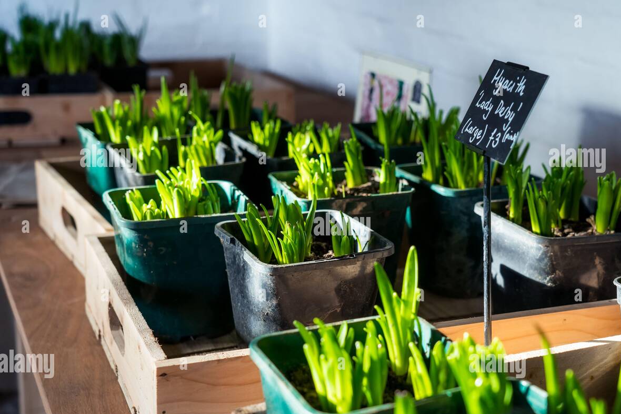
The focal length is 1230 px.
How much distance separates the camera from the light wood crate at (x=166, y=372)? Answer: 876 mm.
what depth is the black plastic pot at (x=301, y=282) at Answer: 911 mm.
